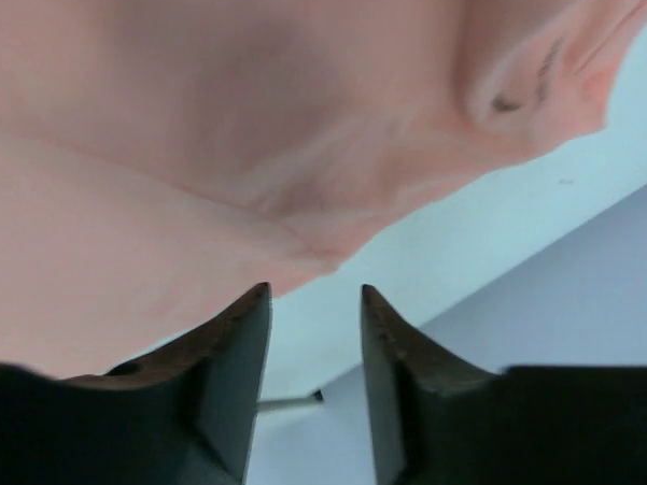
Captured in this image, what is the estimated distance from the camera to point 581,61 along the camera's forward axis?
170 millimetres

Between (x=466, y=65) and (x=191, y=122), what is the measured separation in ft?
0.309

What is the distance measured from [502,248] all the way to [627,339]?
15.9 centimetres

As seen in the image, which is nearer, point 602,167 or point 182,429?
point 182,429

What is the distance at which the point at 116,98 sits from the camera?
112 mm

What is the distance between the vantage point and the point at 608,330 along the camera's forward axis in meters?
0.390

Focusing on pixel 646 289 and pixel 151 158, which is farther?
pixel 646 289

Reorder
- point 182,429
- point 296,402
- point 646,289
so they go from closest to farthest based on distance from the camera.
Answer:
point 182,429 < point 646,289 < point 296,402

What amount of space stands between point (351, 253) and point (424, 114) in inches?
3.49

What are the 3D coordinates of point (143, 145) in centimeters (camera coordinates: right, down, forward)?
(-5.4, -2.9, 12.7)

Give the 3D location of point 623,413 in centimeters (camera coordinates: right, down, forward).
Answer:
(2.3, 1.3, 3.1)

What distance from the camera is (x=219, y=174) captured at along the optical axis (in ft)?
0.493

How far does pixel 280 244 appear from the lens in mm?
201

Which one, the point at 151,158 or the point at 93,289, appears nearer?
the point at 151,158

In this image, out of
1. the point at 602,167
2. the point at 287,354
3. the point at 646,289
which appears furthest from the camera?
the point at 646,289

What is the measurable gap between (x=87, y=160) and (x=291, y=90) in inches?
2.52

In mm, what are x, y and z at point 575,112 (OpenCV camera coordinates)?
(108, -56, 178)

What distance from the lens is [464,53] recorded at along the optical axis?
0.142 m

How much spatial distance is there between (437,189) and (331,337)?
0.617 feet

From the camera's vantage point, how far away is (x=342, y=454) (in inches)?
19.86

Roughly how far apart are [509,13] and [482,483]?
12.9cm

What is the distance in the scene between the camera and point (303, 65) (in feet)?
0.416

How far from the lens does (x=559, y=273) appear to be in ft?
1.388
